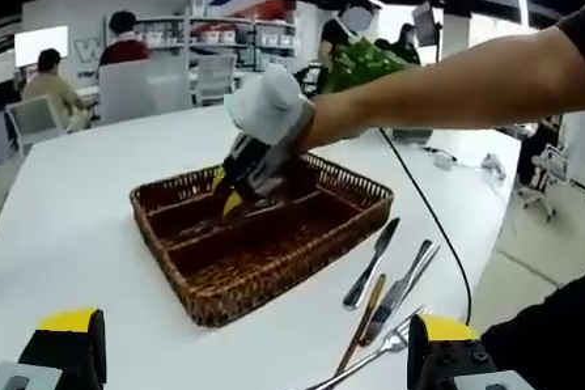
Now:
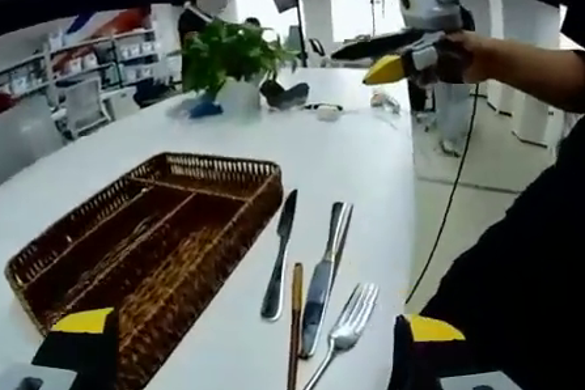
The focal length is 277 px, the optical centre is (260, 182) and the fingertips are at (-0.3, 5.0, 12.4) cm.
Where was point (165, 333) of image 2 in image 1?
[266, 287]
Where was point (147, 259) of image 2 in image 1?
[262, 229]
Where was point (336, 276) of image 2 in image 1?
[409, 294]
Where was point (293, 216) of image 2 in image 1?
[390, 238]
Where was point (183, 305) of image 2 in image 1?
[287, 273]
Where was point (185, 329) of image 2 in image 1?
[281, 291]
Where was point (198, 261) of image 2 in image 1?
[309, 245]
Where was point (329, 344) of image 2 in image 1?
[384, 342]
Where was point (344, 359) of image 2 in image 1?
[390, 357]
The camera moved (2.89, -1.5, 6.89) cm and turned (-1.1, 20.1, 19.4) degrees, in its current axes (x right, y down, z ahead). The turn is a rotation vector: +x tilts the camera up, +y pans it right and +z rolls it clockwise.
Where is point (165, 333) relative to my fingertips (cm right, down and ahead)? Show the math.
In image 1: (266, 287)
Lens distortion: too large to triangulate
Depth: about 20.0 cm
Right of the camera: about -8.0 cm
Down from the camera: about 12.8 cm
From the fingertips = (right, down, depth) - fingertips = (-8.0, 12.8, 20.0) - (-0.3, 5.0, 12.4) = (-7.7, 7.8, 7.6) cm
Between the fingers? no
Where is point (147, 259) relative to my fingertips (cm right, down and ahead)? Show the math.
In image 1: (262, 229)
Lens distortion: too large to triangulate
Depth: about 28.5 cm
Right of the camera: about -12.7 cm
Down from the camera: about 8.7 cm
From the fingertips = (right, down, depth) - fingertips = (-12.7, 8.7, 28.5) - (-0.3, 5.0, 12.4) = (-12.4, 3.7, 16.1) cm
Between the fingers? no
